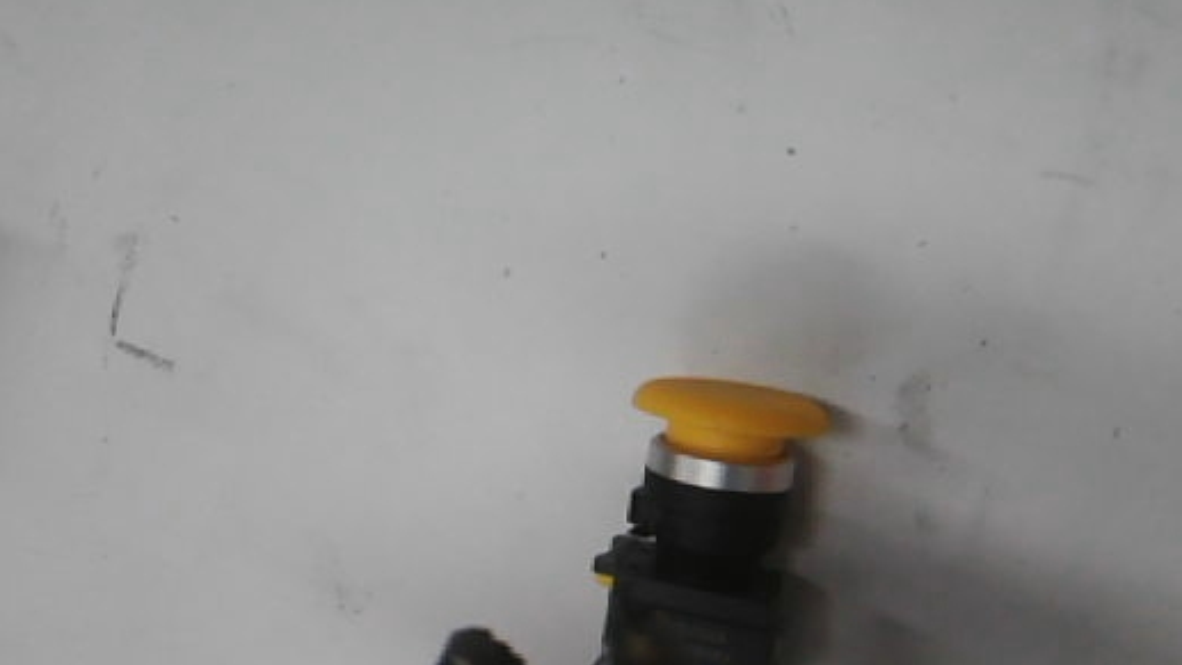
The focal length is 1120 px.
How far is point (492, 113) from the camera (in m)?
0.24
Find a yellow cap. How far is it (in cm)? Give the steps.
Position in the image: (725, 421)
Edge pixels: (639, 408), (818, 434)
Apparent span = √((818 − 639)² + (434 − 408)²) = 181 px
Actual span ≈ 3.5 cm
Distance = focal length × actual span ÷ apparent span = 1120 × 3.5 ÷ 181 = 21.7 cm
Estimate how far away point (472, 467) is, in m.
0.25
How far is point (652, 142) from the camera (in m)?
0.24
